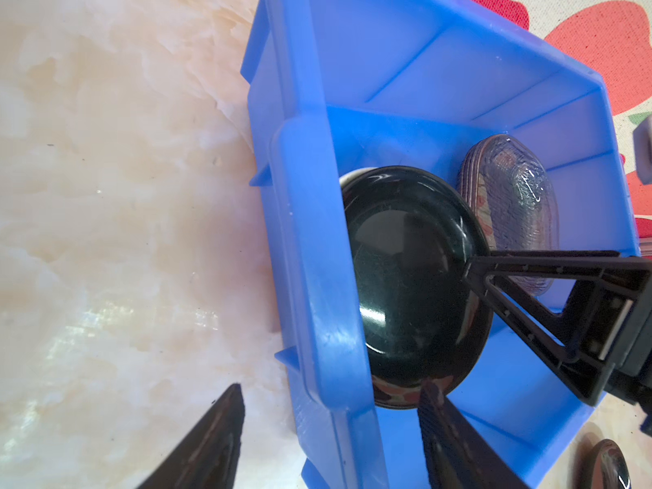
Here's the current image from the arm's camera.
Input: Locate a blue bin and estimate the distance from the camera (cm).
Output: (311, 254), 9.1 cm
